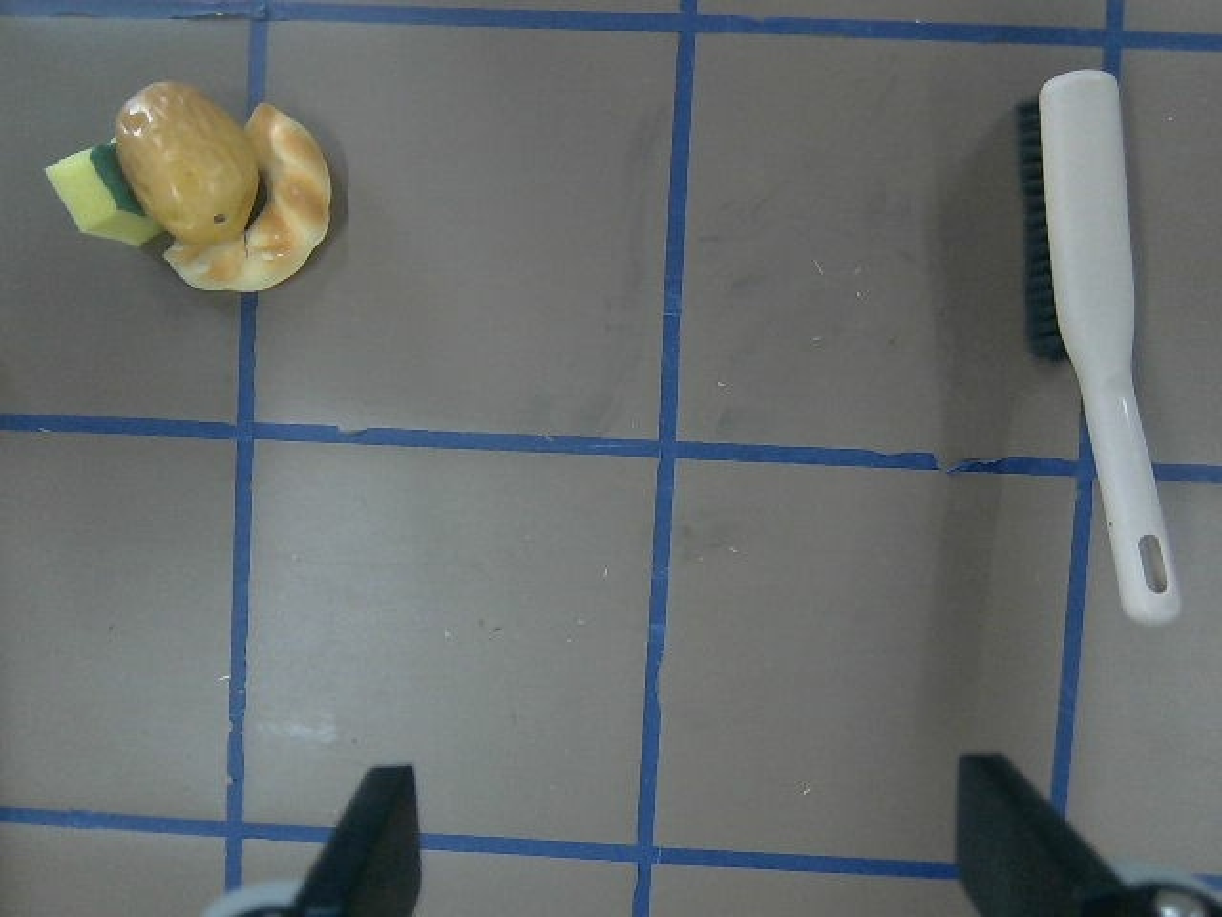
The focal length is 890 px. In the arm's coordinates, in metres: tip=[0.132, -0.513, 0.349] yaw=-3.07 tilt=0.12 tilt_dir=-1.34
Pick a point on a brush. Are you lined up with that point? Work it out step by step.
Brush: pixel (1072, 134)
Where the gripper would land: (654, 568)
Gap right in the image ~ 0.212 m
Gap up in the image ~ 0.219 m
Image right, in the arm's axes = (cos(yaw), sin(yaw)) = (cos(-3.07), sin(-3.07)) = (-0.997, -0.072)
Image up, in the arm's axes = (-sin(yaw), cos(yaw)) = (0.072, -0.997)
Move = gap right * image right + gap up * image up = 0.212 * (-0.997, -0.072) + 0.219 * (0.072, -0.997) = (-0.196, -0.234) m
Target = tip + move = (0.132, -0.513) + (-0.196, -0.234) = (-0.064, -0.747) m
Distance to move = sqrt((-0.196)**2 + (-0.234)**2) = 0.305 m
Lined up (within 0.02 m)? 0.305 >= 0.02, so no
